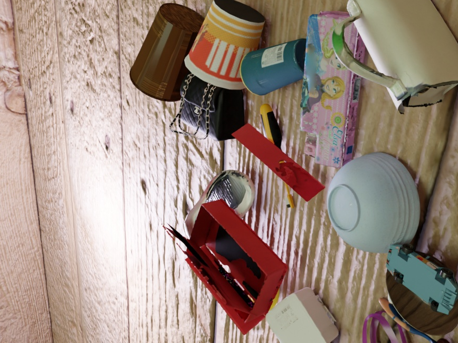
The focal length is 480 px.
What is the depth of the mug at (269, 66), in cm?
79.1
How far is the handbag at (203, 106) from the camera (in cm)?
96.0
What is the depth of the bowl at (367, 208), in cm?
69.2
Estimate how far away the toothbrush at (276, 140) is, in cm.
87.7
